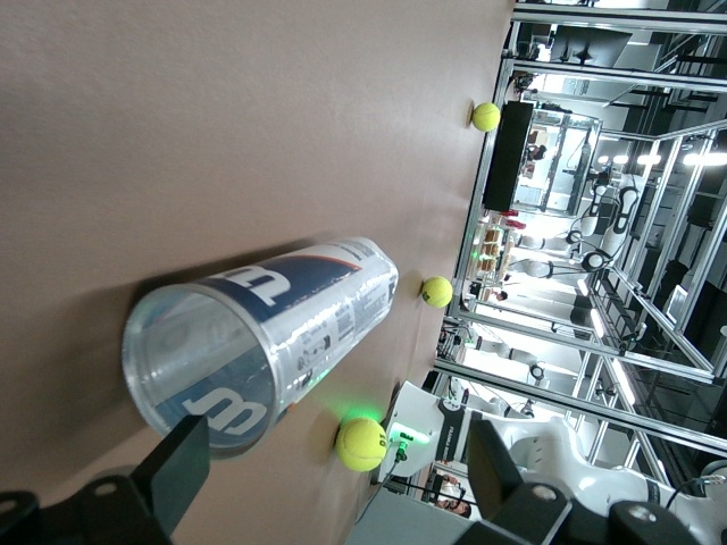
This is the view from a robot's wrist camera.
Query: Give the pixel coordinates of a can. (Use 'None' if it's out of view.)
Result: (x=262, y=340)
